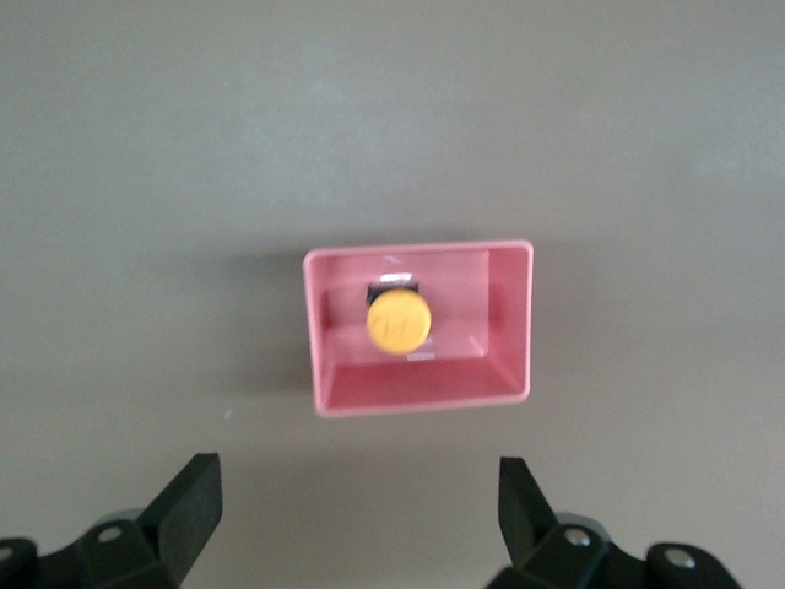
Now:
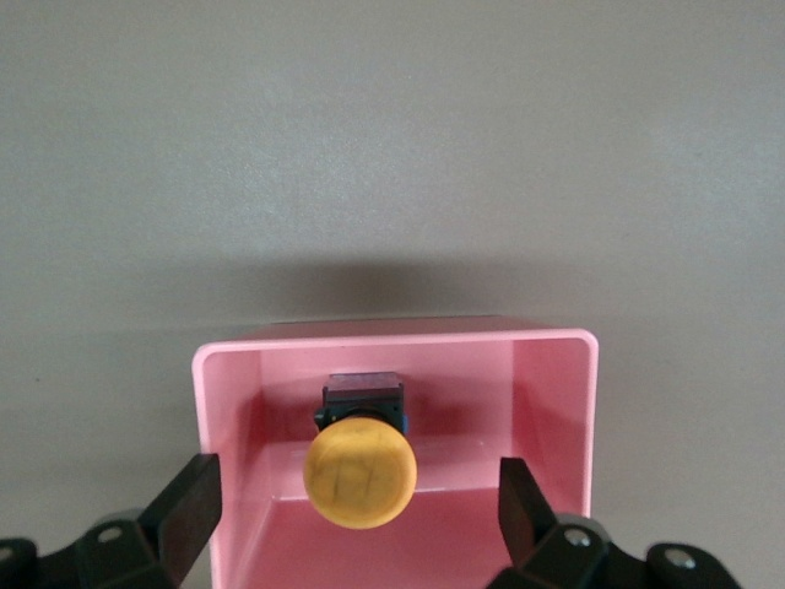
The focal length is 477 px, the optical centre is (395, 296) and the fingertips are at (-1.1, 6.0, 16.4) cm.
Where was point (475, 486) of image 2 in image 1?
[464, 355]
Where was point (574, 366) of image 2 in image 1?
[520, 265]
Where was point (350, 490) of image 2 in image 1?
[394, 329]
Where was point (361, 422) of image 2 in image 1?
[399, 292]
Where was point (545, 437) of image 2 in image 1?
[505, 317]
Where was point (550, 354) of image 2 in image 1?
[506, 259]
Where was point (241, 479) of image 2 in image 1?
[323, 339]
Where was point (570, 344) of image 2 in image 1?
[517, 250]
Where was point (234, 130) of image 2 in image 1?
[305, 121]
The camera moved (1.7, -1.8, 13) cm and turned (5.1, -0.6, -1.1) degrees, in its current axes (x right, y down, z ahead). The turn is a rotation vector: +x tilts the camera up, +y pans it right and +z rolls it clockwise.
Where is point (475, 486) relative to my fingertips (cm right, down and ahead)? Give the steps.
In image 1: (464, 355)
Lens distortion: small
Corrected for the turn = (464, 355) rotated by (-5.1, 0.6, 1.1) degrees = (469, 400)
Shift in y = 400 − 486 = -86 px
Pixels from centre = 400 − 296 = 104 px
Depth = (focal length × move down − pixels from centre × move ahead) ÷ shift = (477 × (-1.8) − 104 × 13) ÷ (-86) = (-858.6 − 1352) ÷ (-86) = -2210.6 ÷ (-86) = 25.7 cm
Right of the camera = (x − centre x) × depth ÷ focal length = (475 − 395) × 25.7 ÷ 477 = 4.3 cm
Down from the camera = (y − centre y) × depth ÷ focal length = (486 − 296) × 25.7 ÷ 477 = 10.2 cm
Offset = (right, down, depth) − fingertips = (4.3, 10.2, 25.7) − (-1.1, 6.0, 16.4) = (5.4, 4.2, 9.3) cm
Between the fingers? no
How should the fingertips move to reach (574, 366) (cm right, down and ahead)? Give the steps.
In image 1: (520, 265)
Lens distortion: small
Corrected for the turn = (520, 265) rotated by (-5.1, 0.6, 1.1) degrees = (525, 310)
Shift in y = 310 − 366 = -56 px
Pixels from centre = 310 − 296 = 14 px
Depth = (focal length × move down − pixels from centre × move ahead) ÷ shift = (477 × (-1.8) − 14 × 13) ÷ (-56) = (-858.6 − 182) ÷ (-56) = -1040.6 ÷ (-56) = 18.6 cm
Right of the camera = (x − centre x) × depth ÷ focal length = (574 − 395) × 18.6 ÷ 477 = 7.0 cm
Down from the camera = (y − centre y) × depth ÷ focal length = (366 − 296) × 18.6 ÷ 477 = 2.7 cm
Offset = (right, down, depth) − fingertips = (7.0, 2.7, 18.6) − (-1.1, 6.0, 16.4) = (8.1, -3.3, 2.2) cm
Between the fingers? no
